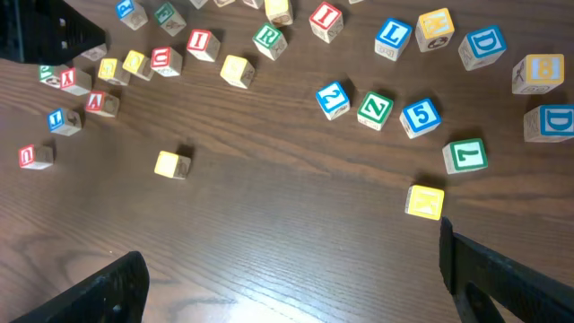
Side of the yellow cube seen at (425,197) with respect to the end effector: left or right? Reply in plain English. The side of the gripper that the yellow cube seen at (425,197) is on is the right.
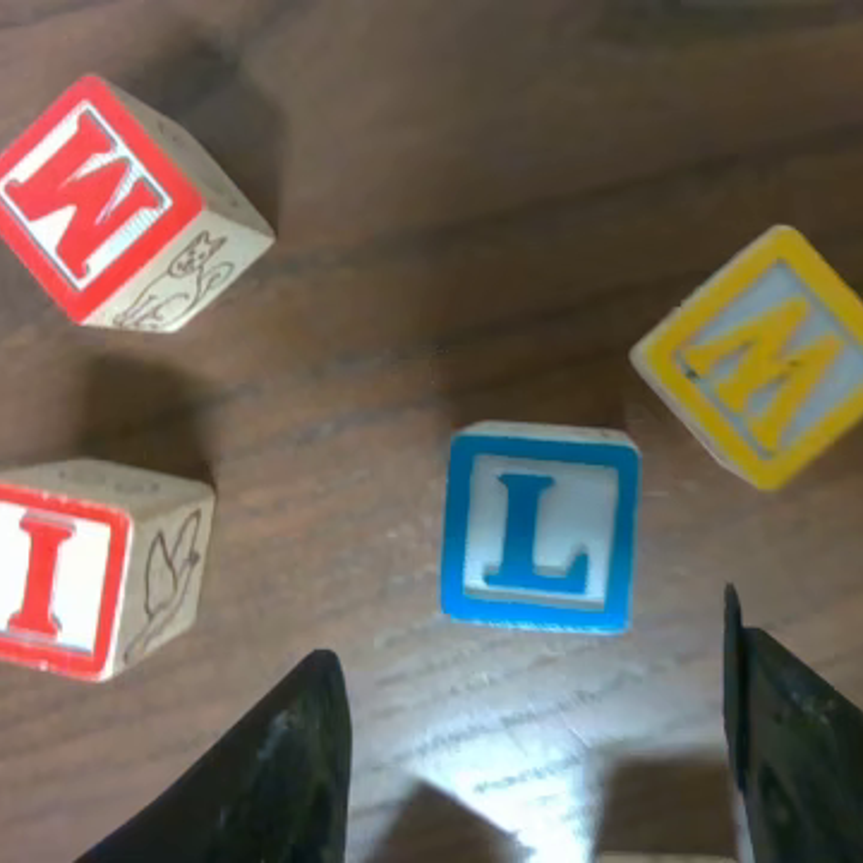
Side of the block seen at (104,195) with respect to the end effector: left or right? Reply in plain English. The side of the gripper that the block seen at (104,195) is on is the left.
